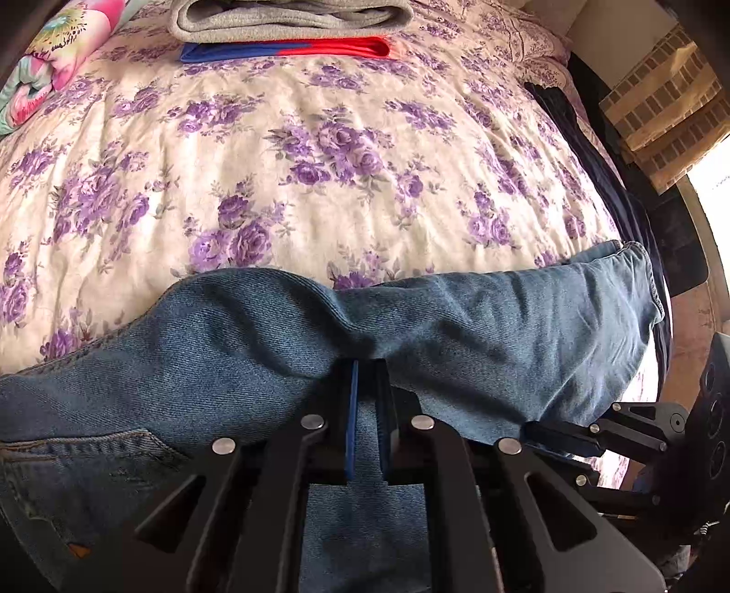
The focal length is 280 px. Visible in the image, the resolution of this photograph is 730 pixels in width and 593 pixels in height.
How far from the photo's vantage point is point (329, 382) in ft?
0.32

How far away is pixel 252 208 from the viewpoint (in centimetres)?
12.9

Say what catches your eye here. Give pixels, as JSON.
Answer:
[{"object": "dark cloth", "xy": [593, 151]}]

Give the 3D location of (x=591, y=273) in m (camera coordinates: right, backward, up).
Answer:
(0.170, -0.156, 0.019)

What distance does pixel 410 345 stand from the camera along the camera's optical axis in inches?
4.48

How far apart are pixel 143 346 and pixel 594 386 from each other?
256mm

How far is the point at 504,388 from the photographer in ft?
0.39

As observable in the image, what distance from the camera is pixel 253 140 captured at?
139 millimetres

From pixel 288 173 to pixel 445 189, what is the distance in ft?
0.33

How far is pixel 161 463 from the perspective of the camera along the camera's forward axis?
7.3 centimetres

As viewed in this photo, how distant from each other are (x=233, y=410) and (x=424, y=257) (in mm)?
118

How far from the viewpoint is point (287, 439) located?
0.07 metres

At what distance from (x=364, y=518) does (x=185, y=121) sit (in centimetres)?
23.8

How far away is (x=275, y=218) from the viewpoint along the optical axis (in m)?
0.13

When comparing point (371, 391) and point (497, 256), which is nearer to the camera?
point (371, 391)

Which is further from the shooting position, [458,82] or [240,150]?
[458,82]

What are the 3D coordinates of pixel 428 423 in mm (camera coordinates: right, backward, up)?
(19, -76, -37)

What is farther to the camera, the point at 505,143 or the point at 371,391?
the point at 505,143
